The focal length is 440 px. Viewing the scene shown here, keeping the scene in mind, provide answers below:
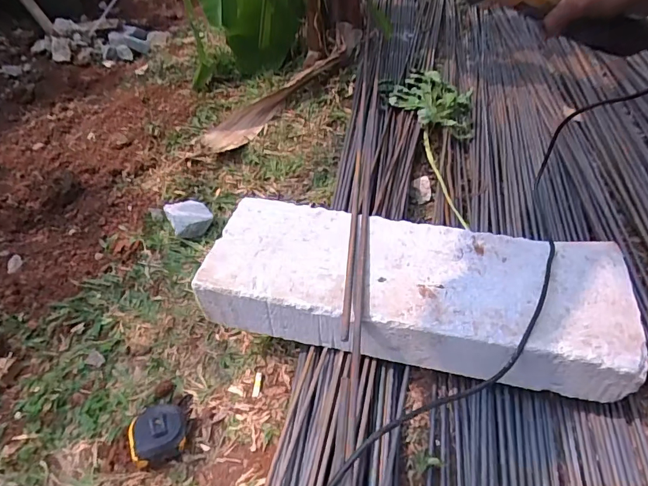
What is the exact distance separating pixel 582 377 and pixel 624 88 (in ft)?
3.801

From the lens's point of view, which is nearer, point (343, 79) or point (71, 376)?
point (71, 376)

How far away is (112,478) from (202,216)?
547 millimetres

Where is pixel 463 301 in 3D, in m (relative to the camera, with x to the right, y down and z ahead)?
(0.187, 0.079, 0.581)

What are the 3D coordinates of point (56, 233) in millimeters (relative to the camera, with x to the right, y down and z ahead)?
(-643, -22, 1091)

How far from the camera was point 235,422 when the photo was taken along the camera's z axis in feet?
2.231

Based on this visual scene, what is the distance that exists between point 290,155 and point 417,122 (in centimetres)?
36.3

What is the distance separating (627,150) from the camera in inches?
40.64

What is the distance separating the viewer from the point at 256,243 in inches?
26.58

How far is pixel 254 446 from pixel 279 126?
92.3 centimetres

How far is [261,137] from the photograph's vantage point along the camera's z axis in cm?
128.7

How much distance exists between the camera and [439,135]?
3.511 ft

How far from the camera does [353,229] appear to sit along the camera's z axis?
69.1cm

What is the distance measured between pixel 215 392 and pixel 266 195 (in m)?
0.551

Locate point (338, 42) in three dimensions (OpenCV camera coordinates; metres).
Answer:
(0.047, -0.615, 1.347)

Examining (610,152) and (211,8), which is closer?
(610,152)

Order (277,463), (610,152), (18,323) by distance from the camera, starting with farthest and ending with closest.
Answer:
(610,152) > (18,323) > (277,463)

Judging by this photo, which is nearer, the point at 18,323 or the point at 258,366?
the point at 258,366

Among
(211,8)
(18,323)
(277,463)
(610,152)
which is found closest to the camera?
(277,463)

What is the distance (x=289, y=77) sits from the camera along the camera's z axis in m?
1.408

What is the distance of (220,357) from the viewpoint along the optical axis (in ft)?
2.522

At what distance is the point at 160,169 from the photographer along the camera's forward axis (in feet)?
4.043

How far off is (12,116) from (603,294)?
205.2 centimetres
